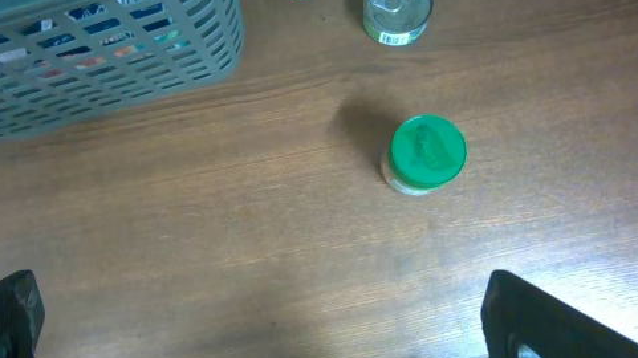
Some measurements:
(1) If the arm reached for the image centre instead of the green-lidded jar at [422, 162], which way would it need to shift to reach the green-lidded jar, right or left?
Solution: right
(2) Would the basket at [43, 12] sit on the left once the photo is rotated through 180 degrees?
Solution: no
